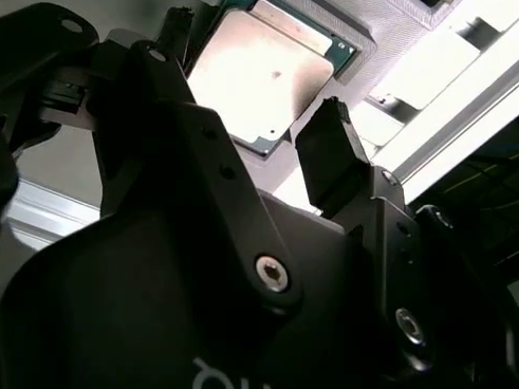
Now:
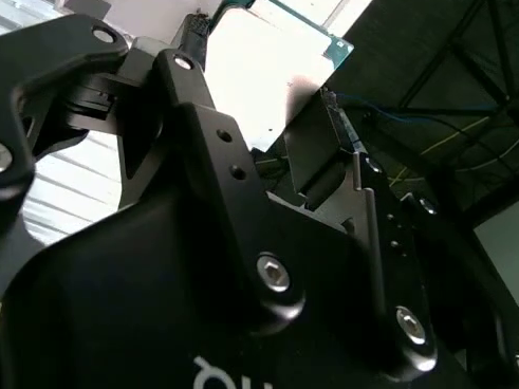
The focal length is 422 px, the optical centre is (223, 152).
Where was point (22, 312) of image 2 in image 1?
on the gripper
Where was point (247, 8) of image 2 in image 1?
moved
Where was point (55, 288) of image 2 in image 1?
on the gripper
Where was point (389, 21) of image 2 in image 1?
hidden
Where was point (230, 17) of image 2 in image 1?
moved
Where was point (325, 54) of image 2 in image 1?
moved
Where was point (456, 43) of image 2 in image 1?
hidden
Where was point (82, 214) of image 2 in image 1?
hidden
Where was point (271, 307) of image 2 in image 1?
on the gripper
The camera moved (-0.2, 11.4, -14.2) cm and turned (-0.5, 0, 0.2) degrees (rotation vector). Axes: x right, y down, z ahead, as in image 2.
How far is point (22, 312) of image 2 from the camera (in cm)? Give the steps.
In image 1: it moves with the camera, so can't triangulate
Depth ≈ 5.5 cm
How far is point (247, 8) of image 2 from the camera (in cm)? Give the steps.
In image 1: it moved, so can't triangulate
Depth ≈ 13.5 cm
